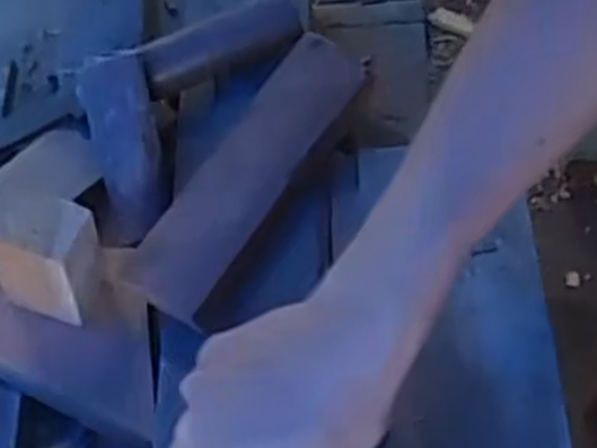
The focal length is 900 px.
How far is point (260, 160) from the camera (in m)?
0.494
